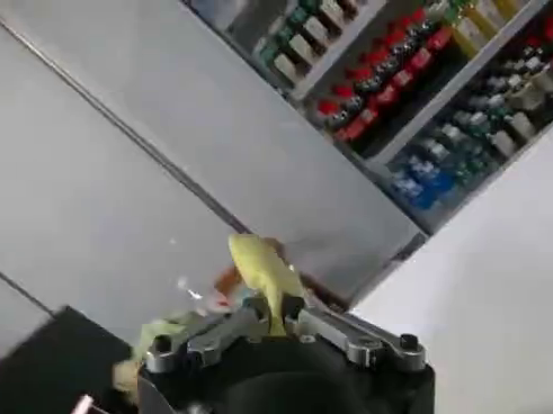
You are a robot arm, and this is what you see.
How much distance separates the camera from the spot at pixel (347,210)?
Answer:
It's 1947 millimetres away.
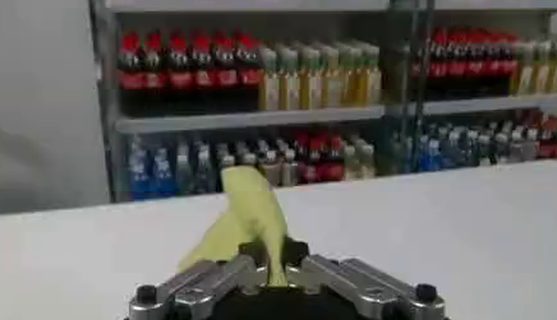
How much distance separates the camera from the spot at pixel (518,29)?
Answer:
It's 1962 millimetres away.
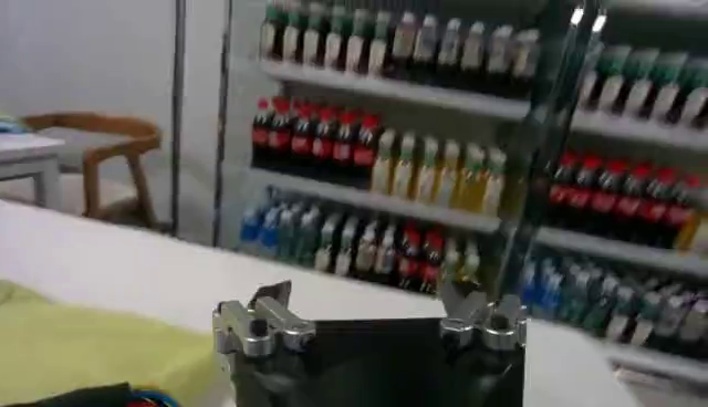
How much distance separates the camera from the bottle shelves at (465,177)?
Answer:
It's 1176 millimetres away.
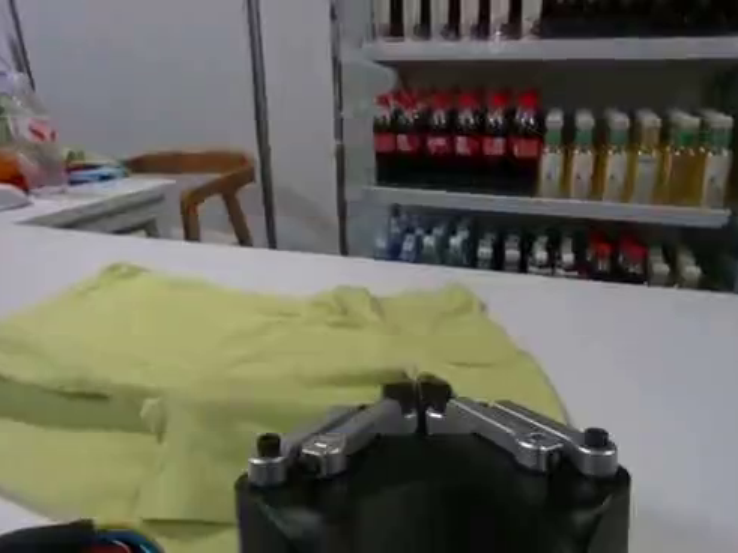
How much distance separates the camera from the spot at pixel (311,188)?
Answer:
It's 2095 millimetres away.
